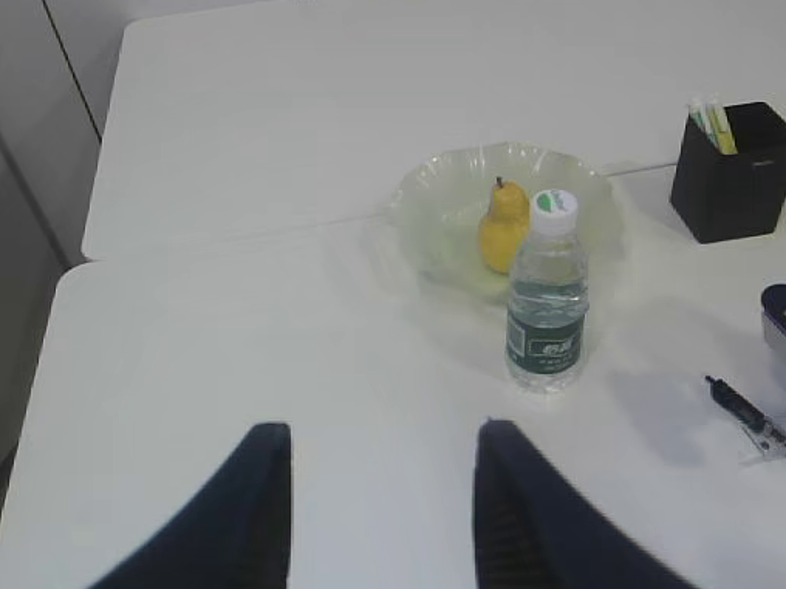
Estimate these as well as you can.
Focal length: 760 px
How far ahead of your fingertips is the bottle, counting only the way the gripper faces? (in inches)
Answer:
Roughly 16.0 inches ahead of the tips.
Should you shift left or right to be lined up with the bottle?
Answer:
Right for the bottle.
